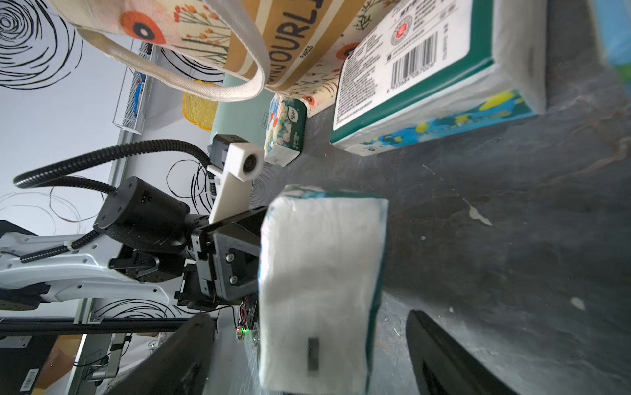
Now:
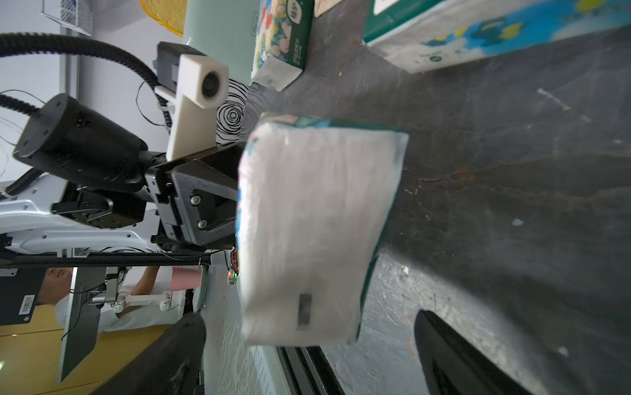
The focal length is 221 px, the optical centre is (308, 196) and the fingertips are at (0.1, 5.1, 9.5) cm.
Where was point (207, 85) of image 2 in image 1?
[247, 164]
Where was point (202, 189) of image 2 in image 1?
[237, 247]
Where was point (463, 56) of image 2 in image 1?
[385, 148]
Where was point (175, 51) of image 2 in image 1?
[226, 140]
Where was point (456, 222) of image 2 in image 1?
[396, 244]
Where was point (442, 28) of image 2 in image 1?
[366, 137]
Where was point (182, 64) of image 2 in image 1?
[230, 150]
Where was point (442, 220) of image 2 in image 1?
[389, 244]
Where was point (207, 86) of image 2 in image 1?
[247, 164]
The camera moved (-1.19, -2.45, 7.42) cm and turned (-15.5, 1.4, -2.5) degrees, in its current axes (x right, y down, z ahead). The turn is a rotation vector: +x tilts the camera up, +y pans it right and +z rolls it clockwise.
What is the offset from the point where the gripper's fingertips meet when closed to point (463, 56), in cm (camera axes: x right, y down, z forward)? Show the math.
Match in image 1: (385, 148)
Lens distortion: small
Without the rotation = (385, 148) rotated by (15.5, -1.4, 2.5) degrees = (390, 84)
Parallax in x = 390 − 463 = -73 px
Pixels from centre = 390 − 308 = 82 px
Depth = (focal length × move right − pixels from centre × move ahead) / parallax = (221 × (-1.19) − 82 × 7.42) / (-73) = (-262.99 − 608.44) / (-73) = -871.43 / (-73) = 11.9 cm
Right of the camera ≈ 8.4 cm
Down from the camera ≈ -7.1 cm
Offset = (right, down, depth) − fingertips = (8.4, -7.1, 11.9) − (0.1, 5.1, 9.5) = (8.3, -12.2, 2.4) cm
Between the fingers? no
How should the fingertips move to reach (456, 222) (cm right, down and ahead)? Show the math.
Match in image 1: (396, 244)
Lens distortion: small
Without the rotation = (396, 244) rotated by (15.5, -1.4, 2.5) degrees = (387, 187)
Parallax in x = 387 − 456 = -69 px
Pixels from centre = 387 − 308 = 79 px
Depth = (focal length × move right − pixels from centre × move ahead) / parallax = (221 × (-1.19) − 79 × 7.42) / (-69) = (-262.99 − 586.18) / (-69) = -849.17 / (-69) = 12.3 cm
Right of the camera ≈ 8.3 cm
Down from the camera ≈ 1.3 cm
Offset = (right, down, depth) − fingertips = (8.3, 1.3, 12.3) − (0.1, 5.1, 9.5) = (8.2, -3.8, 2.8) cm
Between the fingers? no
